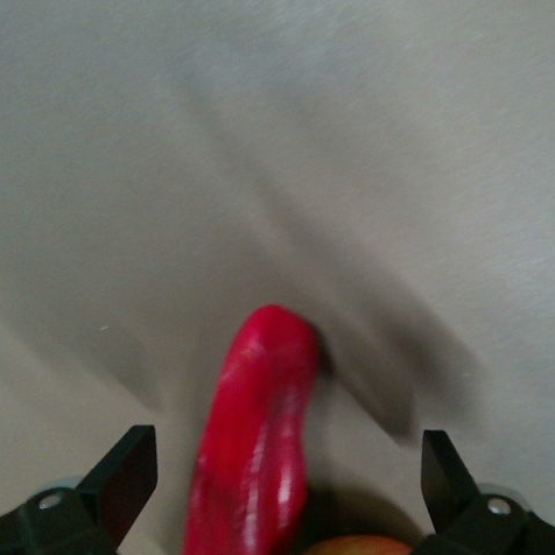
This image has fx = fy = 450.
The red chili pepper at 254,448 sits 35 mm from the gripper's fingertips.
